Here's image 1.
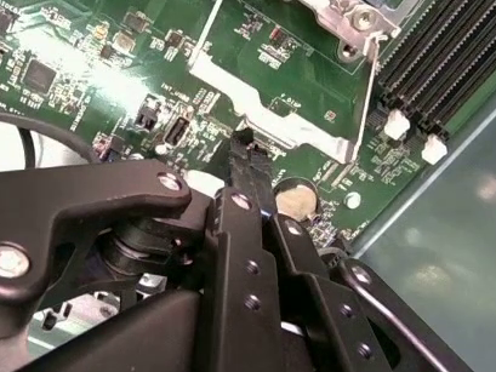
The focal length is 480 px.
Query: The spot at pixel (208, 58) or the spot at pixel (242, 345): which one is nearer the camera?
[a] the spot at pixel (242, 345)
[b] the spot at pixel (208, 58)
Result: a
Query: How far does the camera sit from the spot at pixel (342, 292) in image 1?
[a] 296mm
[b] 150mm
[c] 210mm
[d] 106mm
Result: d
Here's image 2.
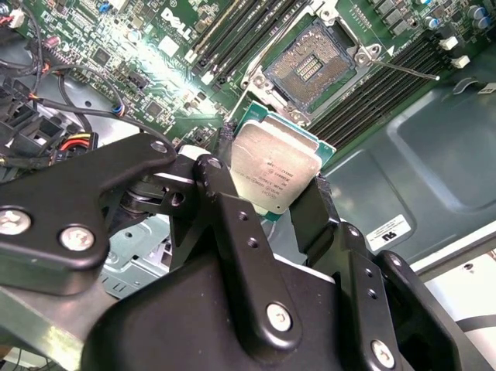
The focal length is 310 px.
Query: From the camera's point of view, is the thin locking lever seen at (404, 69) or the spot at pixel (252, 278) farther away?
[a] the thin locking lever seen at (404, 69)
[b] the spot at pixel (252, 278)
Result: a
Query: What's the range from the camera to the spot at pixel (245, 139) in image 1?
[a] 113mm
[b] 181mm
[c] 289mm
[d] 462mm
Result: b
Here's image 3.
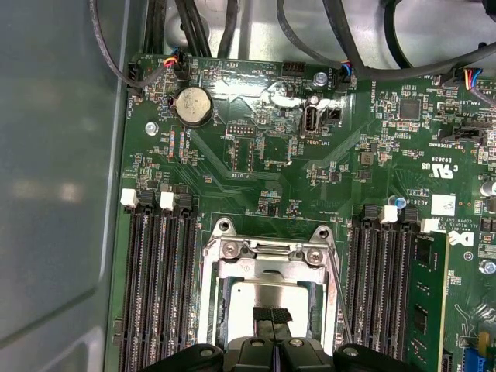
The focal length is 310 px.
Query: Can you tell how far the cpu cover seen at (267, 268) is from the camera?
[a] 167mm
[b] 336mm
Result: a
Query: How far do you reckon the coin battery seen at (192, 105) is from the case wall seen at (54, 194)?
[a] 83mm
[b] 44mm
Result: a
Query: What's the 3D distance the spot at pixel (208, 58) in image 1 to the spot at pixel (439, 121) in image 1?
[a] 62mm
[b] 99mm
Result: b
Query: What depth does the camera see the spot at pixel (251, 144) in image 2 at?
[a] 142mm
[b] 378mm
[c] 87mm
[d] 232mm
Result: a
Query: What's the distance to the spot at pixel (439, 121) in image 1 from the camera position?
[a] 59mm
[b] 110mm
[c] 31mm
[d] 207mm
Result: d
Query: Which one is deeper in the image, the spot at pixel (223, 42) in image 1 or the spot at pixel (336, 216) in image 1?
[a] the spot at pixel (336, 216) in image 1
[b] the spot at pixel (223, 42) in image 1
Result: a
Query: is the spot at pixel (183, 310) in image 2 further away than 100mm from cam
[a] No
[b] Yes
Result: a
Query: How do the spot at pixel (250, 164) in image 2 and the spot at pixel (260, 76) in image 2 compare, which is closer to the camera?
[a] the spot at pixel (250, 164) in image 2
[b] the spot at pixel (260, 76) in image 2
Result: a
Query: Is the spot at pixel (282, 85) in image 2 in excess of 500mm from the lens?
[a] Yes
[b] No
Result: b
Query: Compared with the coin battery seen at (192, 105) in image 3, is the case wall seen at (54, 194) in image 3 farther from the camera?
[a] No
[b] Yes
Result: a
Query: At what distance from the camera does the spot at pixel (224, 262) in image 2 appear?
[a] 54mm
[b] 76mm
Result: b
